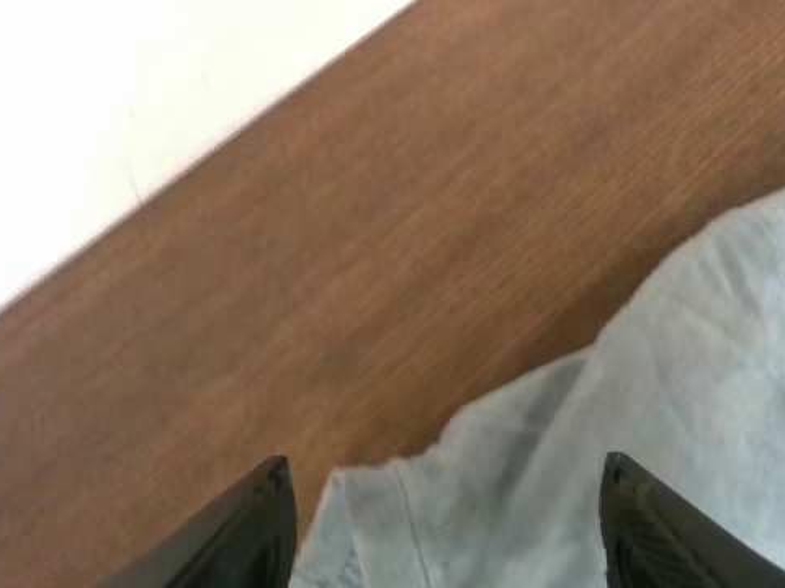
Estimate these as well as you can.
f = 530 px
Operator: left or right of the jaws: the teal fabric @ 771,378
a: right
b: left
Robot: a
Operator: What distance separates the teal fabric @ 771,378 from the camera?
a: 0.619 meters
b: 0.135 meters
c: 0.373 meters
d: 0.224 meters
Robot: b
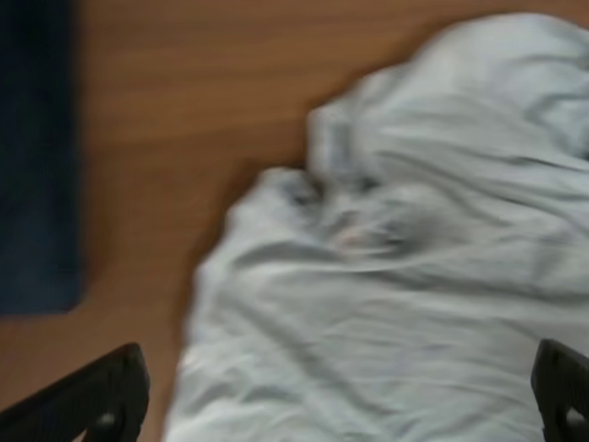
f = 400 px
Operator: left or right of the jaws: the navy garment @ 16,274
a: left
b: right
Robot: a
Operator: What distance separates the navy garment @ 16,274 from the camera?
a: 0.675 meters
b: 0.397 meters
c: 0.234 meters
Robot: c
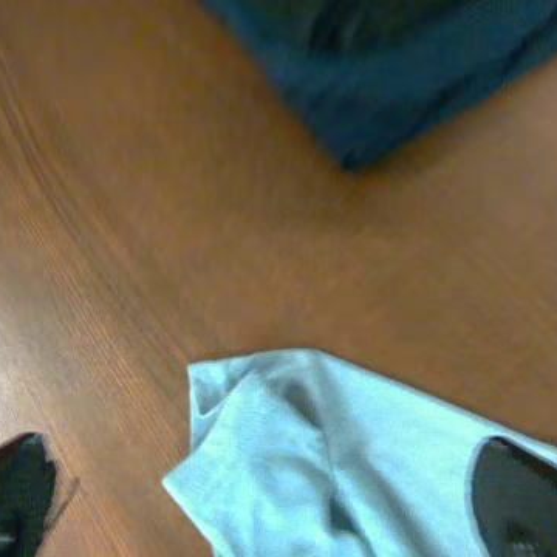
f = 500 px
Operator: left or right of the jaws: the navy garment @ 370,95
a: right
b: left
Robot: a
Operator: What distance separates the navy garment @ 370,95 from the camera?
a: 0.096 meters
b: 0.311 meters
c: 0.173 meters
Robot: b
